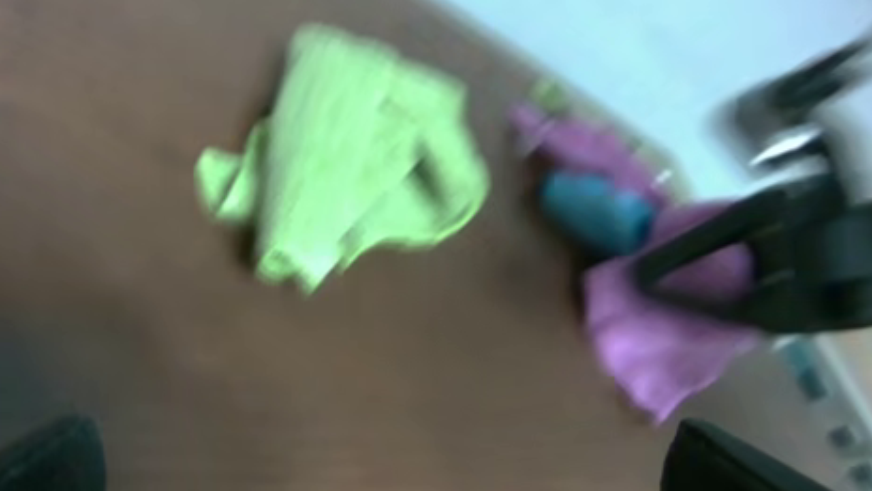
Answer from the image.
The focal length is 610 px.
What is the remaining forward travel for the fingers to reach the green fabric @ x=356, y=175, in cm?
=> 23 cm
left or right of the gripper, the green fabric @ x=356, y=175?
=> Left
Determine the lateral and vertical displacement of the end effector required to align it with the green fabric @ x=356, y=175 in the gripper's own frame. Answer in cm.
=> 1 cm to the left; 4 cm down
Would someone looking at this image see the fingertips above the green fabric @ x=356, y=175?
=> No
